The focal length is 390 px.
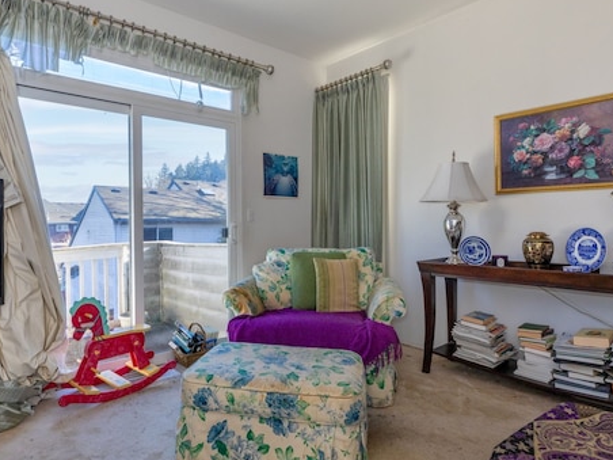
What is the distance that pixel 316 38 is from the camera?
3.25 meters

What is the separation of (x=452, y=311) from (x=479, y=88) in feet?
5.25

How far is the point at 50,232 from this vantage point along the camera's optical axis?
87.5 inches

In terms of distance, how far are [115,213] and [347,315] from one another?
5.49 feet

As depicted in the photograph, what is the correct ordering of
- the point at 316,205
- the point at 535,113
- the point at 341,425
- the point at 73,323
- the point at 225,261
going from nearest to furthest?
1. the point at 341,425
2. the point at 73,323
3. the point at 535,113
4. the point at 225,261
5. the point at 316,205

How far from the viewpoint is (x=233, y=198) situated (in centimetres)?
315

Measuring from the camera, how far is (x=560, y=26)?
2.56m

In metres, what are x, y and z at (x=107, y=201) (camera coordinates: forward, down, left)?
(2.44, -0.19, 1.34)

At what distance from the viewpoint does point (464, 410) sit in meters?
2.18

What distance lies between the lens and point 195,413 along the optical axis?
154 cm

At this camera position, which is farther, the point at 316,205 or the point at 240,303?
the point at 316,205

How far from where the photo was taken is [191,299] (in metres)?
3.07

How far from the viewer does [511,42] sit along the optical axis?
2.74m

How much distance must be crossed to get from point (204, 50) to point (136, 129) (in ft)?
2.66

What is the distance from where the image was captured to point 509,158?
275cm

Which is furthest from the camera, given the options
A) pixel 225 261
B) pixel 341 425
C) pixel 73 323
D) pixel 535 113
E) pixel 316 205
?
pixel 316 205

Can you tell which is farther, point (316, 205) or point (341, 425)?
point (316, 205)

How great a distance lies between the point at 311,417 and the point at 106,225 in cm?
183

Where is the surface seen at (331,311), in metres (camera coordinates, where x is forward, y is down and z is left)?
(2.53, 0.53, -0.15)

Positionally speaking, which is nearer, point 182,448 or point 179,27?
point 182,448

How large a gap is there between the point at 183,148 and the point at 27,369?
5.73 feet

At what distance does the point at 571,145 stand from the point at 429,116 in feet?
3.14

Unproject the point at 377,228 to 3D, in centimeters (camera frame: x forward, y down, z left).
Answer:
(331, -1, -57)
